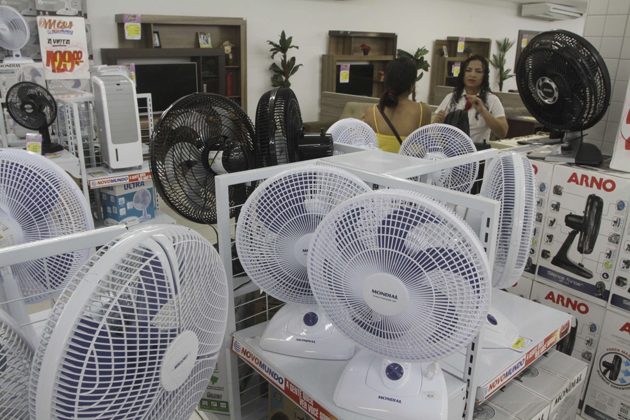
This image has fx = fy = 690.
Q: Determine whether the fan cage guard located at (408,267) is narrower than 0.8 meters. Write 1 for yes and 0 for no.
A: 1
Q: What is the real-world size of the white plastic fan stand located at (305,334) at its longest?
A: 0.24 meters
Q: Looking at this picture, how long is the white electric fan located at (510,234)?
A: 0.53 meters
